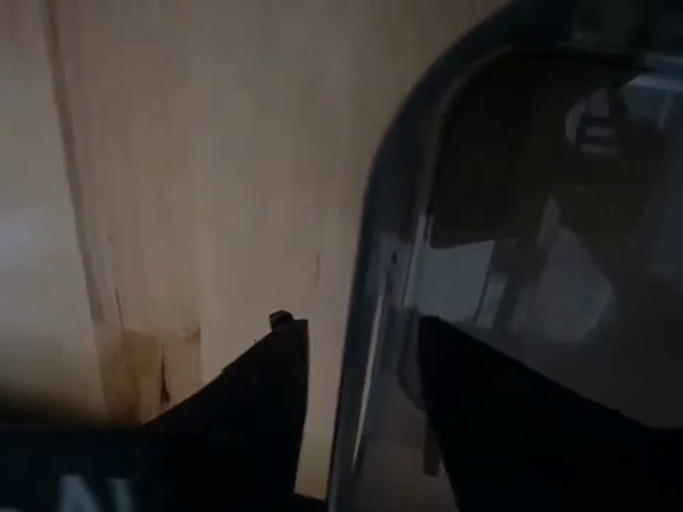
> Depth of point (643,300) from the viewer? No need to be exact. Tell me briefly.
Point (643,300) sits 13 centimetres from the camera.
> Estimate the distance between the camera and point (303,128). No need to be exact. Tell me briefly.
Point (303,128) lies at roughly 12 centimetres from the camera.
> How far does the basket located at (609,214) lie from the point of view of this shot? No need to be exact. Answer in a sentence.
Measured from the camera, the basket located at (609,214) is 12 centimetres away.
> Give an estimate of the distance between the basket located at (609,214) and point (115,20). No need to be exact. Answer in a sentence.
In the real scene, the basket located at (609,214) and point (115,20) are separated by 14 centimetres, point to point.
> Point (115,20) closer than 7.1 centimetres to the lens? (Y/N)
N
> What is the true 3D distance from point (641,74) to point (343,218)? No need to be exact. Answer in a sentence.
A straight line from point (641,74) to point (343,218) would be 8 centimetres long.
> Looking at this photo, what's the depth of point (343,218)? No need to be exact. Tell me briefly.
In camera coordinates, point (343,218) has a depth of 13 centimetres.
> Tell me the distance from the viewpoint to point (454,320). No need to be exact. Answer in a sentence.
From where the picture was taken, point (454,320) is about 14 centimetres away.
